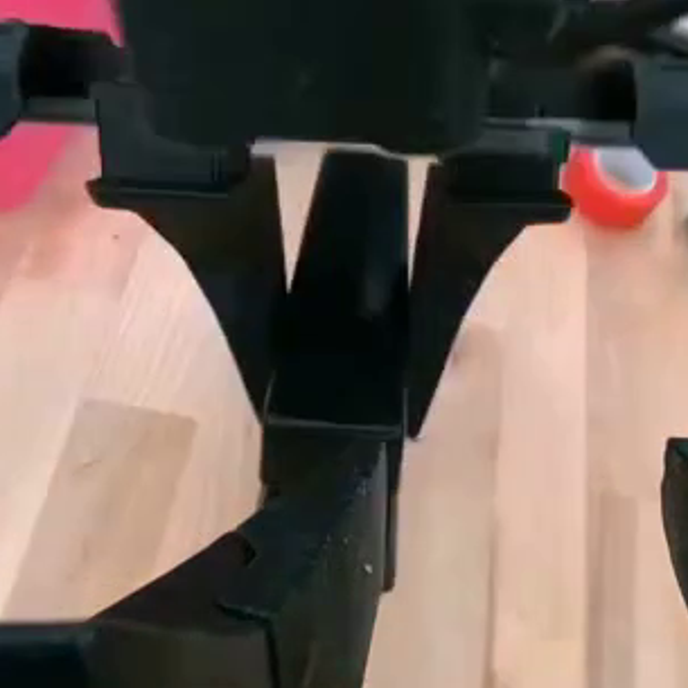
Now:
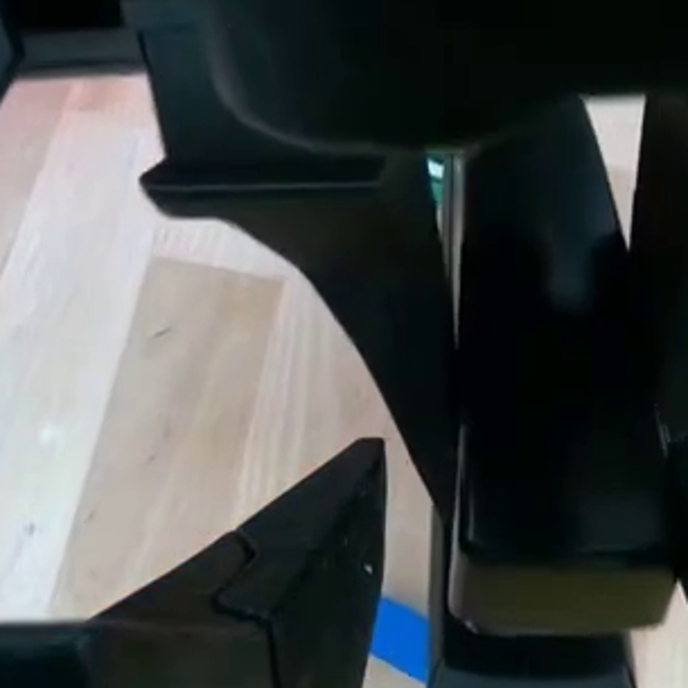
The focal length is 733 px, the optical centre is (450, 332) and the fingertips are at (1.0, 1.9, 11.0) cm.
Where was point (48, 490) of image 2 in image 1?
out of view
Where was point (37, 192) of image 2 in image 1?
out of view
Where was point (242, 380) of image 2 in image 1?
[157, 507]
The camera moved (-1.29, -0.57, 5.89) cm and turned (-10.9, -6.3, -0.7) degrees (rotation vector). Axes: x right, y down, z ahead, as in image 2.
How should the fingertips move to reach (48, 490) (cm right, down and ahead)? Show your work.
In image 1: out of view, so can't triangulate
Depth ≈ 23.3 cm
Right of the camera = (x - centre x) * depth / focal length = (48 - 450) * 23.3 / 733 = -12.8 cm
Down from the camera = (y - centre y) * depth / focal length = (490 - 332) * 23.3 / 733 = 5.0 cm
Offset = (right, down, depth) - fingertips = (-12.8, 5.0, 23.3) - (1.0, 1.9, 11.0) = (-13.8, 3.1, 12.3) cm
Between the fingers? no
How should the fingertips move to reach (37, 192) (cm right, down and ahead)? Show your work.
In image 1: out of view, so can't triangulate
Depth ≈ 26.0 cm
Right of the camera ≈ -14.8 cm
Down from the camera ≈ -5.0 cm
Offset = (right, down, depth) - fingertips = (-14.8, -5.0, 26.0) - (1.0, 1.9, 11.0) = (-15.8, -6.9, 15.0) cm
Between the fingers? no
